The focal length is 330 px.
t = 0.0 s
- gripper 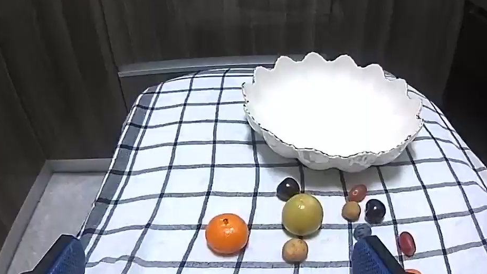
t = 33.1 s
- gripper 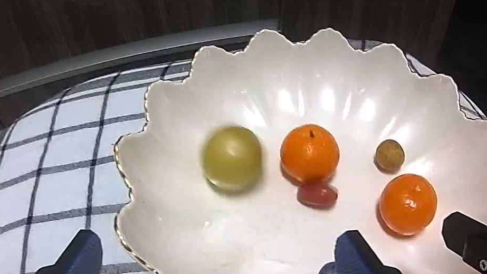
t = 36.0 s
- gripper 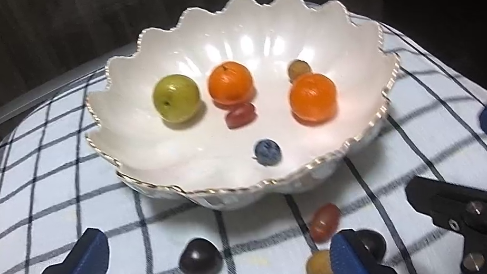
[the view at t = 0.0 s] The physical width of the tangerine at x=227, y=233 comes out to 2 in.
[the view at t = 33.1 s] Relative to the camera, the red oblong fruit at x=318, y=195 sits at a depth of 9 in.
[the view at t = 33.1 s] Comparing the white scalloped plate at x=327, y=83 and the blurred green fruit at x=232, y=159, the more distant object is the white scalloped plate.
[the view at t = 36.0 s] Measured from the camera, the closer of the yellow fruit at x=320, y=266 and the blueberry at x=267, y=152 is the yellow fruit.
